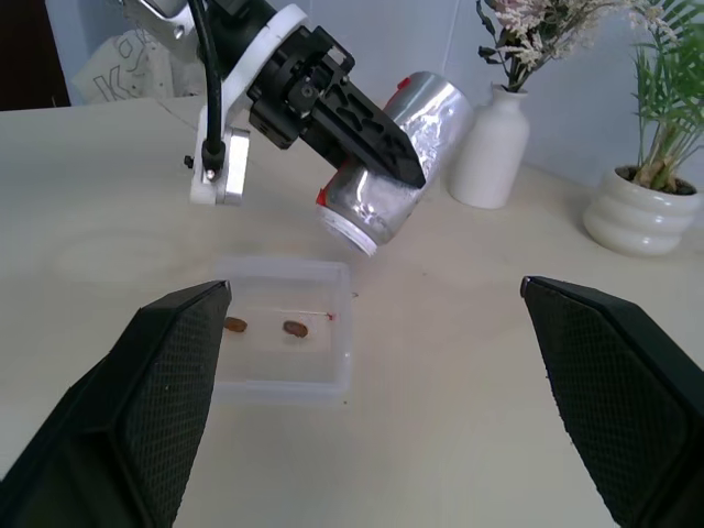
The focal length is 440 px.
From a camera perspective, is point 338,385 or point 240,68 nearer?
point 240,68

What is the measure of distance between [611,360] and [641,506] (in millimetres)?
21

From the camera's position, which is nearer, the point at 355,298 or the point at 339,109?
the point at 339,109

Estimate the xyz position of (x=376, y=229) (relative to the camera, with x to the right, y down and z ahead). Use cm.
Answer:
(1.8, -2.1, 26.0)

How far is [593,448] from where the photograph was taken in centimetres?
7.6

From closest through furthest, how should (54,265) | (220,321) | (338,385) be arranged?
(220,321) → (338,385) → (54,265)

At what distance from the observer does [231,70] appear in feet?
0.72

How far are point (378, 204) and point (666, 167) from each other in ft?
1.26

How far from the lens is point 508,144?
1.649 ft

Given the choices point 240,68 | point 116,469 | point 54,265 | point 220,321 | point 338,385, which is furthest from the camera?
point 54,265

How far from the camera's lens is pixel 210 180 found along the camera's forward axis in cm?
22.3

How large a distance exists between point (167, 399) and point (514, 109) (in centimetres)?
51.8

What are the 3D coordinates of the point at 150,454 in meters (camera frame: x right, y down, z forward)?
(-0.028, 0.028, 0.062)

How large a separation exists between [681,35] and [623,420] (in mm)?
469

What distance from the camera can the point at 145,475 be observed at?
0.06m

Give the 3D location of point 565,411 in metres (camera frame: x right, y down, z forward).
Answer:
(0.043, 0.029, 0.085)

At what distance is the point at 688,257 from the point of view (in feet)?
1.55

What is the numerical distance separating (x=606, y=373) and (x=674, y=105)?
489 millimetres

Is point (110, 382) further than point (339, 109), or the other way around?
point (339, 109)

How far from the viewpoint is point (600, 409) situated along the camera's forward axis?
0.07 meters

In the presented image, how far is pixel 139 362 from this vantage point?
0.210ft

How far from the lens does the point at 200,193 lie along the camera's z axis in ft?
0.74

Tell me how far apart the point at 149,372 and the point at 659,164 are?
553 millimetres
